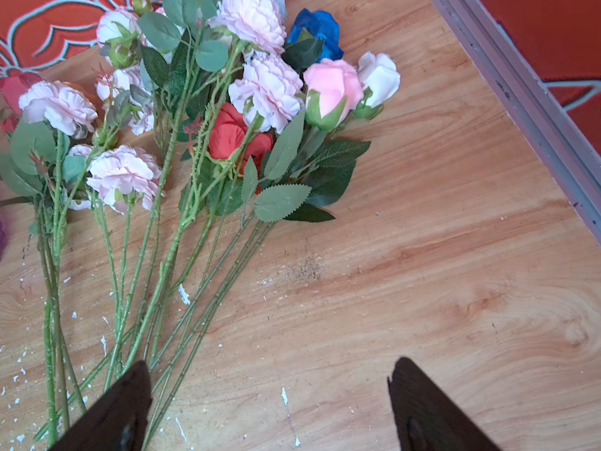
Input: If the pink bloom at pixel 126,170 were moved to the opposite side of the gripper, would it then be to the left of the gripper from the camera's view?
Output: No
Input: Which way should a virtual pan shift the view, right or left, so that the pink bloom at pixel 126,170 drifts toward the edge?
Output: Right
